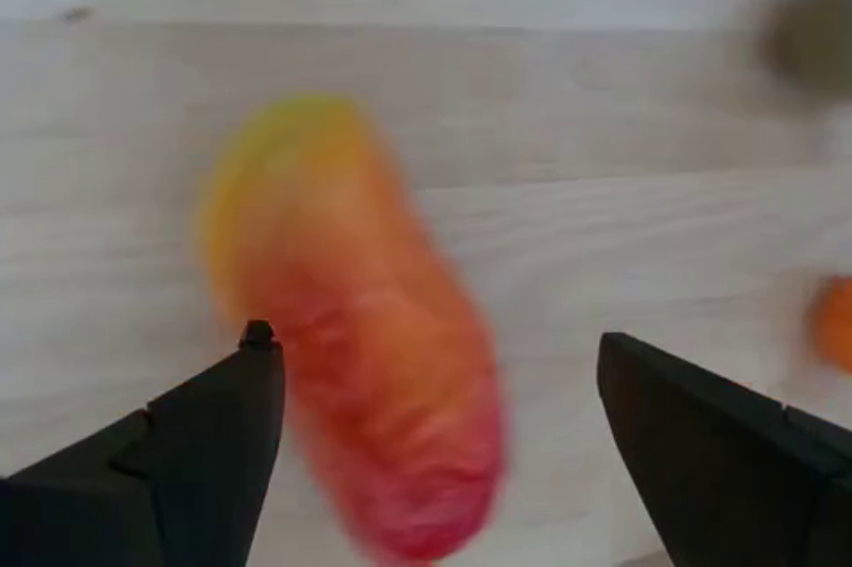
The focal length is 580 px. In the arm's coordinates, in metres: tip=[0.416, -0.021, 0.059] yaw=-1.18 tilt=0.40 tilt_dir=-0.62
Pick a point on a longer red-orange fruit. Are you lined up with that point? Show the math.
Longer red-orange fruit: at (367, 407)
Going straight down, the gripper lands at: (412, 333)
Error right in the picture: about -0.011 m
Error up in the picture: about -0.015 m
Picture right, in the arm's axes = (cos(yaw), sin(yaw)) = (cos(-1.18), sin(-1.18)) = (0.381, -0.925)
Picture up, in the arm's axes = (-sin(yaw), cos(yaw)) = (0.925, 0.381)
Move = error right * picture right + error up * picture up = -0.011 * (0.381, -0.925) + (-0.015) * (0.925, 0.381) = (-0.018, 0.004) m
New position = tip + move = (0.416, -0.021) + (-0.018, 0.004) = (0.398, -0.017) m
Distance to move = sqrt((-0.018)^2 + 0.004^2) = 0.018 m
Lined up (within 0.02 m)? 0.018 < 0.02, so yes
